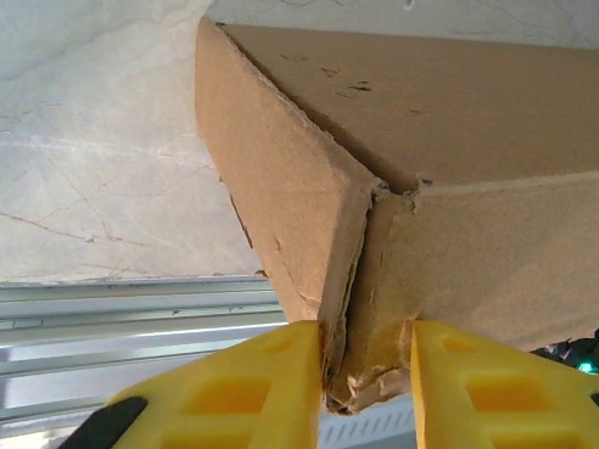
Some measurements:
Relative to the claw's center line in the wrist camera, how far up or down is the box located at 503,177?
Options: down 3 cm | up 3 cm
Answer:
up 3 cm
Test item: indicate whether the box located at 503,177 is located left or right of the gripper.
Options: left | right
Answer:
right
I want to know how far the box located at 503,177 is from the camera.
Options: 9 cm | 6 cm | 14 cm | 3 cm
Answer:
9 cm
